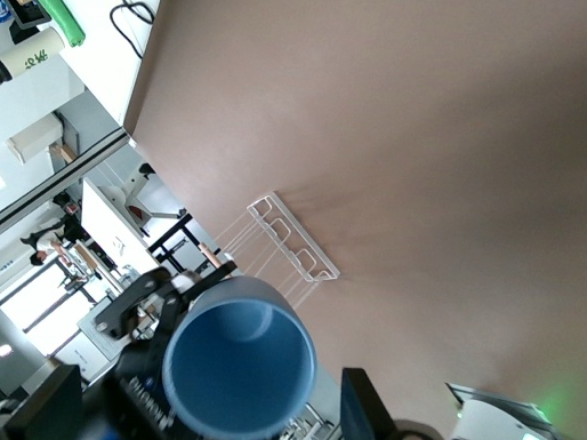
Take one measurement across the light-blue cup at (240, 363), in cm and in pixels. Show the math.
True size ≈ 7.4 cm
Edge pixels: (183, 421), (293, 311)
Size in the image = sqrt((293 - 183)^2 + (421 - 311)^2) = 156 px
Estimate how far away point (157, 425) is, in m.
0.277
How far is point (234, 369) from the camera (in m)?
0.252
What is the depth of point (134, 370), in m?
0.290
